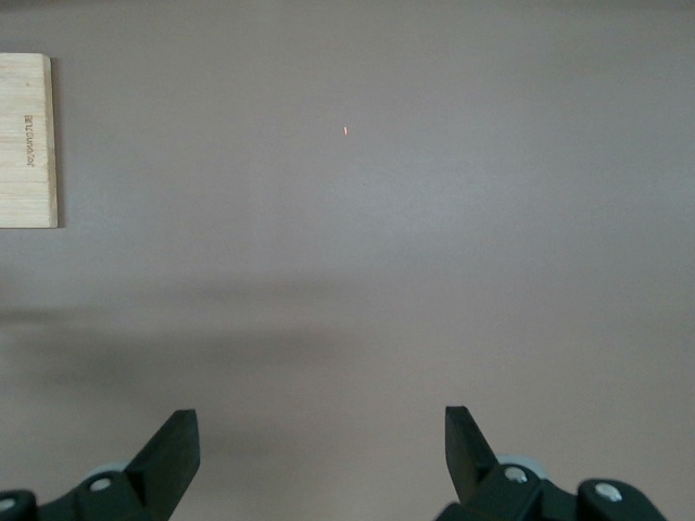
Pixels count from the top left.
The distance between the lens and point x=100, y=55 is 0.586m.
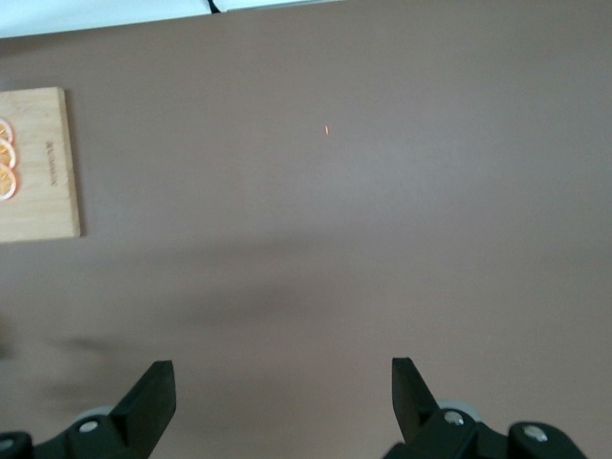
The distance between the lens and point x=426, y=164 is 0.568m.
